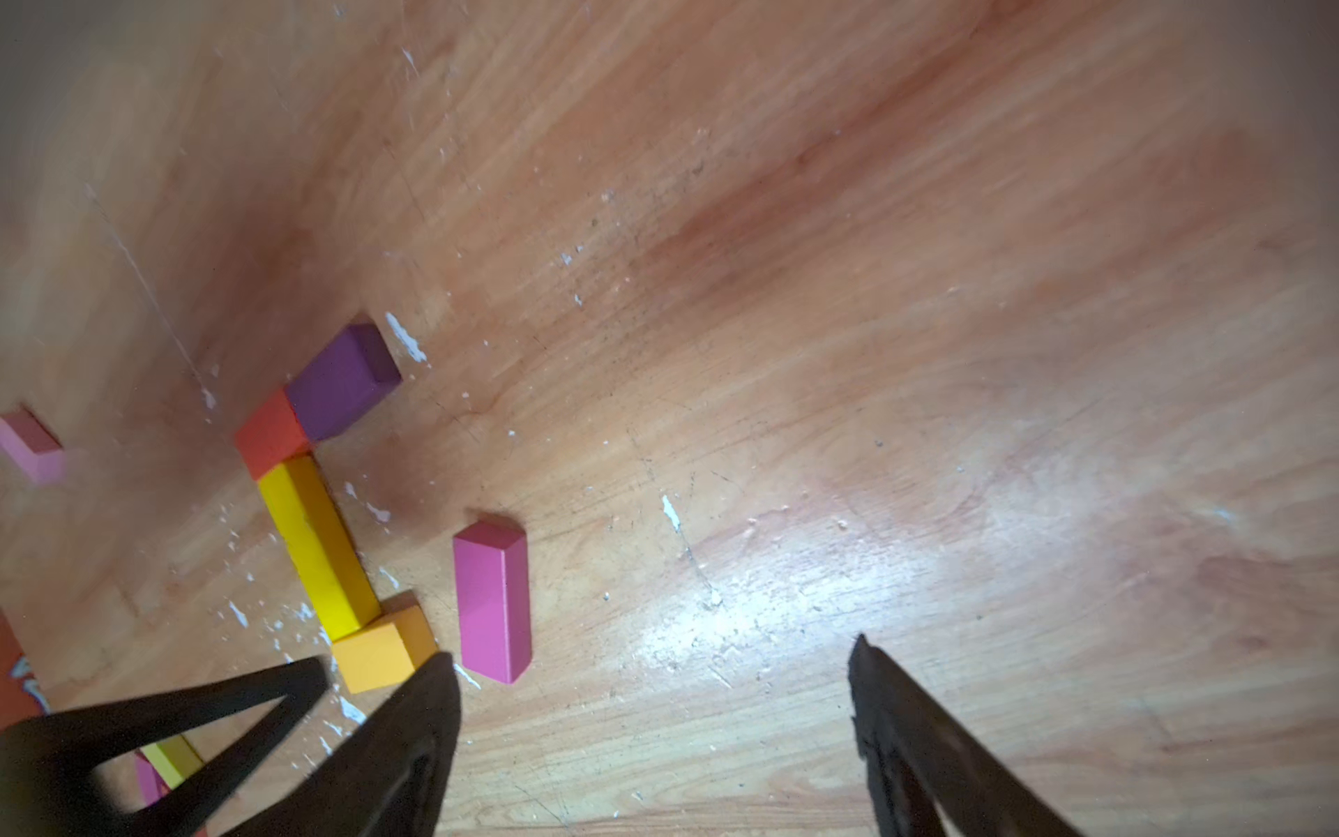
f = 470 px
Panning which way, right or left, would be sensible if you want the long yellow bar at <295, 492> centred in the shot? Return JSON.
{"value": "left"}

Scanning the image like a line of Arabic text, which would you come to first, the pink block at <490, 559> or the orange rectangular block at <272, 440>? Return JSON.
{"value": "the pink block"}

To move the pink block at <490, 559> onto the spot of the orange rectangular block at <272, 440> by the shortest path, which way does it go in the image, left or right? Return JSON.
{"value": "left"}

